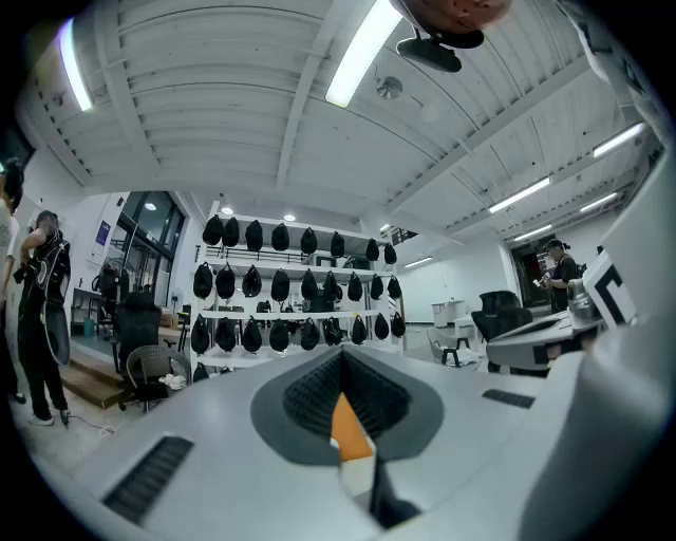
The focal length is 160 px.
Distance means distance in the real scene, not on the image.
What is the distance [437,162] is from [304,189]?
1955 millimetres

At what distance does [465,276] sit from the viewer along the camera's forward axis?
402.7 cm

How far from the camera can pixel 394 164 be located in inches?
74.64

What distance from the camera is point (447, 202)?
259.9 centimetres

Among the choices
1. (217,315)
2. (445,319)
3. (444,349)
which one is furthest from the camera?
(445,319)

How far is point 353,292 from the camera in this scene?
4.786 feet

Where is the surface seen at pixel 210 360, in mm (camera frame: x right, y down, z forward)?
(-948, 676, 900)

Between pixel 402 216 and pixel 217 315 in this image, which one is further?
pixel 402 216

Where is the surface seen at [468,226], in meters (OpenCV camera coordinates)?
(3.030, -1.012, 3.067)

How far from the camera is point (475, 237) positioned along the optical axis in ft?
12.355

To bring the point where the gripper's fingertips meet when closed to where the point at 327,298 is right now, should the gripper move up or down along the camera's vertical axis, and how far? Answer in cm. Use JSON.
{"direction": "down", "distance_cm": 19.8}

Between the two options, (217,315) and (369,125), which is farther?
(369,125)

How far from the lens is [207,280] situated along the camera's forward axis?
0.985 metres

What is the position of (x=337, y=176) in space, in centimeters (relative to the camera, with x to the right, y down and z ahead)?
(-1.8, -134.3, 211.6)

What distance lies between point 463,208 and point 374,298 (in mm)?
2969

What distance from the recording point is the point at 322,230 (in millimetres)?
1546

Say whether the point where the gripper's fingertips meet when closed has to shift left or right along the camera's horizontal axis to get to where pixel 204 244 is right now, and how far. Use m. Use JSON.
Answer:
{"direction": "left", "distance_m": 1.104}

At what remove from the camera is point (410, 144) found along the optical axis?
1.550 meters

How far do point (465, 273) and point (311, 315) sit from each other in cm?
484.8

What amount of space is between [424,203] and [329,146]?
2.026 metres

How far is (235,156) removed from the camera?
1.548 metres

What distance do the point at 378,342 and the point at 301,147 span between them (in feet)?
8.377

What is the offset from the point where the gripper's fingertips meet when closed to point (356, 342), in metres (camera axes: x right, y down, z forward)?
(0.154, 0.614, 1.267)

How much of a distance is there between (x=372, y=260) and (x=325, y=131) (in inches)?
60.67

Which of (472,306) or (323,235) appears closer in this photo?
(323,235)

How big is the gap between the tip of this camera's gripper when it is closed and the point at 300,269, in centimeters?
129.8

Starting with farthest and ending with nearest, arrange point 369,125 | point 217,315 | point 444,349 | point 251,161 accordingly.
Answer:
point 251,161, point 369,125, point 444,349, point 217,315
